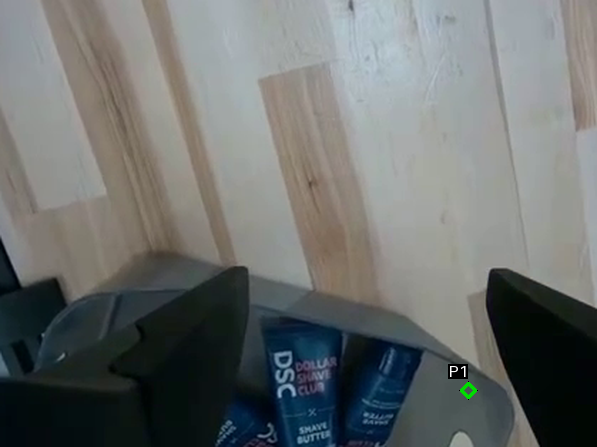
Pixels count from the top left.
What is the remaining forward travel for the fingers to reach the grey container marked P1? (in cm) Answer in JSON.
{"value_cm": 8.2}
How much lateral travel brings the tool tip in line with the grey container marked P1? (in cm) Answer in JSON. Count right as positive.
{"right_cm": 5.8}
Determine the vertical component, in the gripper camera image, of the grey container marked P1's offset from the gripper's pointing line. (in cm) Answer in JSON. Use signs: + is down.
{"down_cm": 10.6}
